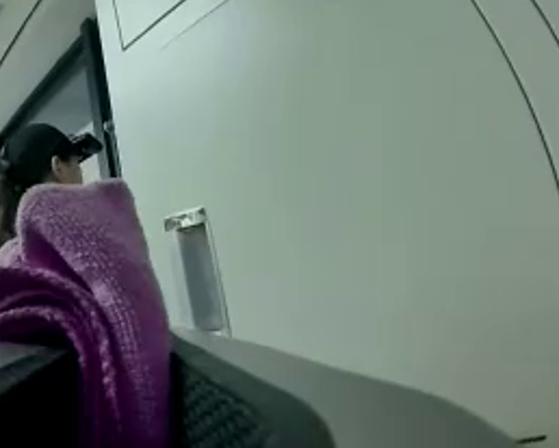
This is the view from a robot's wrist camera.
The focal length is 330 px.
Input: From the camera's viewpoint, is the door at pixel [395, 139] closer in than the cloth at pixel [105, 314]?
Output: no
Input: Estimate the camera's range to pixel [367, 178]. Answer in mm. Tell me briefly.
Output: Pixel [367, 178] is at a depth of 203 mm.
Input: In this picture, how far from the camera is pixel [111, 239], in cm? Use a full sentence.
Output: From where the picture was taken, pixel [111, 239] is about 8.4 cm away.
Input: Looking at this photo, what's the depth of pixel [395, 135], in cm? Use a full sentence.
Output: In this image, the depth of pixel [395, 135] is roughly 19.5 cm.
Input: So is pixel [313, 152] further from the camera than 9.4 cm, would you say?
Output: yes
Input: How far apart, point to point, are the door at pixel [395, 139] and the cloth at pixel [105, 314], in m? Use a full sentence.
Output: The direct distance between the door at pixel [395, 139] and the cloth at pixel [105, 314] works out to 0.177 m.
